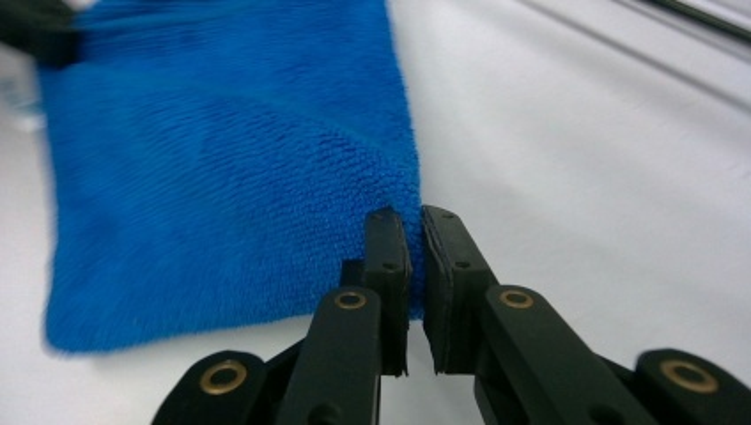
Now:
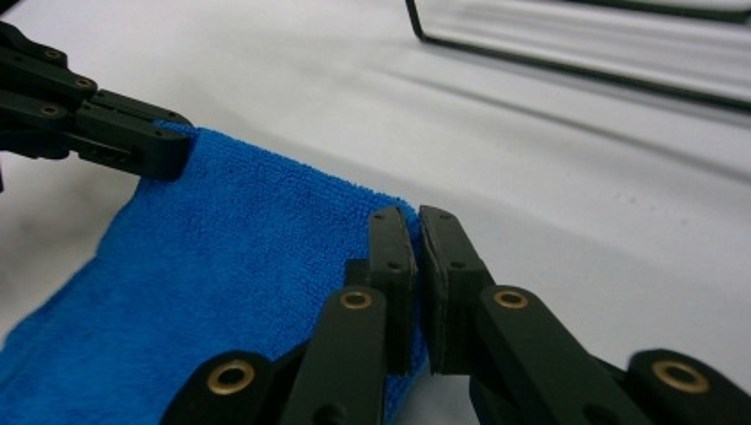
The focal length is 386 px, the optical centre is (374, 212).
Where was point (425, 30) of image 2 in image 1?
out of view
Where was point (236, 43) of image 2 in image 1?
out of view
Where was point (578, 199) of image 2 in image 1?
[699, 162]
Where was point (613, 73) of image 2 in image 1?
out of view
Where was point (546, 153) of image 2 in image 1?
[670, 109]
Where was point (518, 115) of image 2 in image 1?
[642, 63]
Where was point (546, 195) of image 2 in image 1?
[666, 154]
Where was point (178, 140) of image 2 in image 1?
moved
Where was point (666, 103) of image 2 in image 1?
out of view
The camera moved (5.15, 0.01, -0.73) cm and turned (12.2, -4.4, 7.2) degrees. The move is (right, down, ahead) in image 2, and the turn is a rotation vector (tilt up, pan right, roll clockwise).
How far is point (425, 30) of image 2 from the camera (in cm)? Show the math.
Same point in image 1: out of view, so can't triangulate
Estimated depth ≈ 20.4 cm
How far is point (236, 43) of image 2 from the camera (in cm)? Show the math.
Same point in image 1: out of view, so can't triangulate
Estimated depth ≈ 25.5 cm
